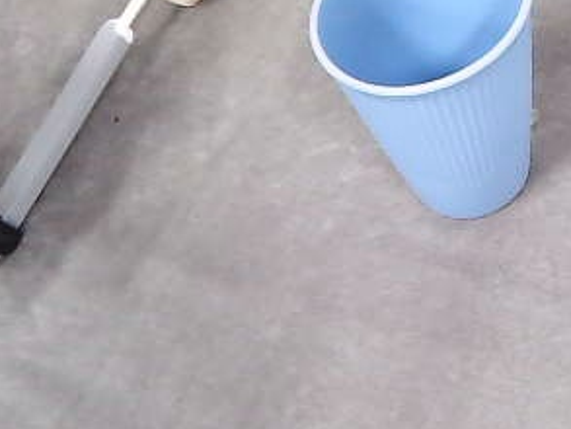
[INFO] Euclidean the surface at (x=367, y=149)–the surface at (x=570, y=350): 14.6 centimeters
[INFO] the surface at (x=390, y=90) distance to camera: 30.8 centimeters
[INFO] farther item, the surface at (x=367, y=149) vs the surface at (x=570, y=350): The surface at (x=367, y=149)
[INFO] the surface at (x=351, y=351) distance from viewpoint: 37.9 centimeters
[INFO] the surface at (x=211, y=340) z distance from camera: 40.8 centimeters
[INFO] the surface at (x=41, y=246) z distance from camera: 47.4 centimeters
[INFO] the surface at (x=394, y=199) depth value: 41.2 centimeters
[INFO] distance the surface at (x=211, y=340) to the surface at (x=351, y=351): 6.9 centimeters
